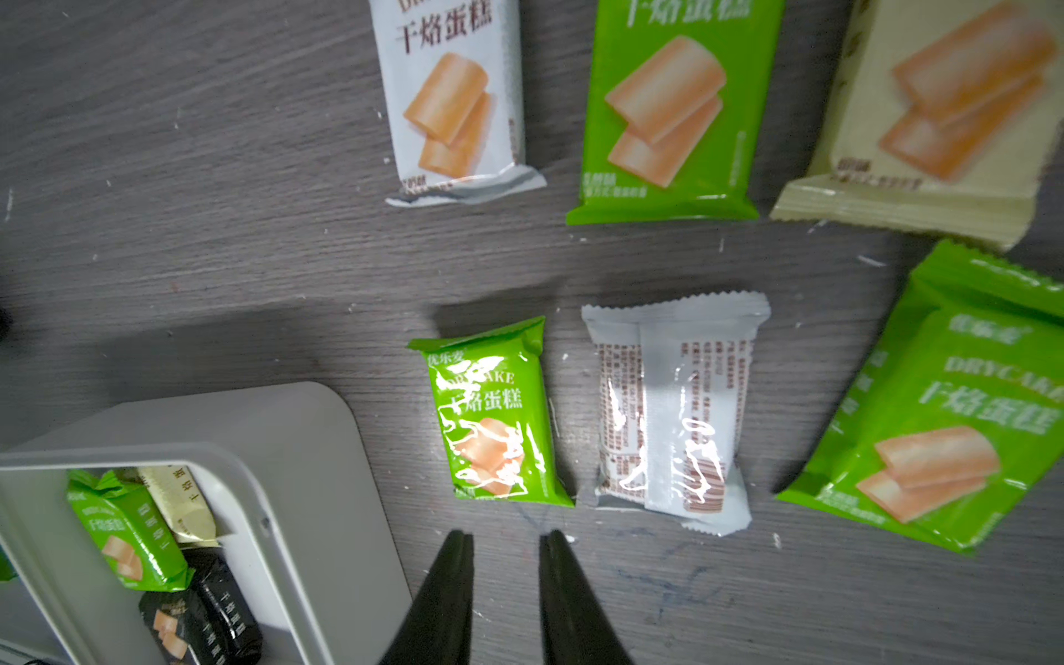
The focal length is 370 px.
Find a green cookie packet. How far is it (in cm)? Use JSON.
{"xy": [681, 65], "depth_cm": 9.6}
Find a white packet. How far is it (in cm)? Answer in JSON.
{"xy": [449, 45], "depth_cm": 10.9}
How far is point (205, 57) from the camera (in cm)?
15.0
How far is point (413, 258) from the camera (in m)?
0.15
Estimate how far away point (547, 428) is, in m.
0.14
